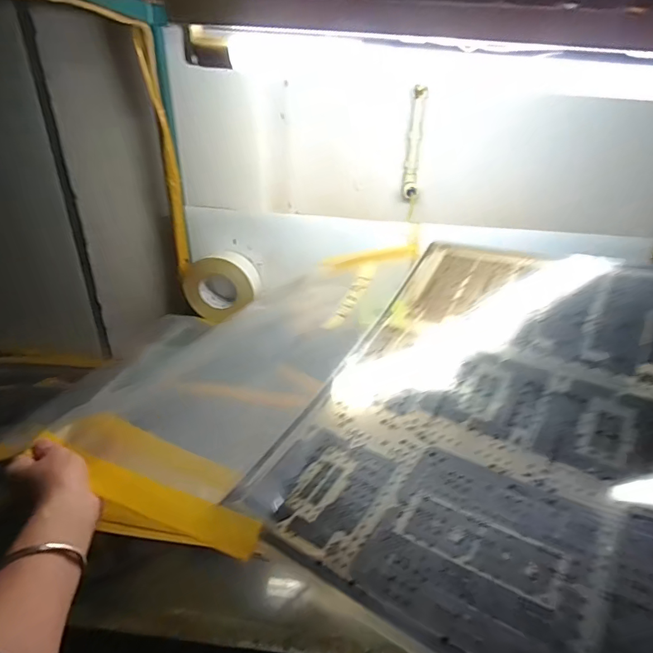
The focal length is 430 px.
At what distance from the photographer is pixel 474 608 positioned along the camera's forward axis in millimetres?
253

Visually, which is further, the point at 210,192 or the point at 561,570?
the point at 210,192

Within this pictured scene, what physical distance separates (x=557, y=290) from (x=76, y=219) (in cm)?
102.4

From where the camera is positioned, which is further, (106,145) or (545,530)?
(106,145)

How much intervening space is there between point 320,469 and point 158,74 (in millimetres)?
744

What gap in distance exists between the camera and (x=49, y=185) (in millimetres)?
1263

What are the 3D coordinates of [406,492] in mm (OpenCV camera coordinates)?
(66, 134, 338)

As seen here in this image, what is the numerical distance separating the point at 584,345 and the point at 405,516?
25.3 centimetres

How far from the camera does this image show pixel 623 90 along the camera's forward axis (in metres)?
0.585

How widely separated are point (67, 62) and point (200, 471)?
0.850 metres

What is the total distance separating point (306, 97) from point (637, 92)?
2.100ft

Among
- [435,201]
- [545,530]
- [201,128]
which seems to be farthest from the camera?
[435,201]

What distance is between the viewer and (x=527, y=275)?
0.496m

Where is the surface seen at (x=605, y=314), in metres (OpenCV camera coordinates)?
(0.289, -0.012, 0.422)

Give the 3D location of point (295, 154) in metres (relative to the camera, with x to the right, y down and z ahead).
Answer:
(-0.070, -0.408, 1.031)

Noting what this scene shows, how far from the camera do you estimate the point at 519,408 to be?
0.383 m

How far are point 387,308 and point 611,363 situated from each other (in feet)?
0.800

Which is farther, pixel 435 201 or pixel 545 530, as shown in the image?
pixel 435 201

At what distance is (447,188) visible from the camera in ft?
3.282

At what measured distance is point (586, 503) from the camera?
11.79 inches

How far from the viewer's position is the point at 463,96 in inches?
33.05

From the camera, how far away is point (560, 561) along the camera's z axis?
0.877 ft

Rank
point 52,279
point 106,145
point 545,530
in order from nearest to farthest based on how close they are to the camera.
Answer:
point 545,530 < point 106,145 < point 52,279
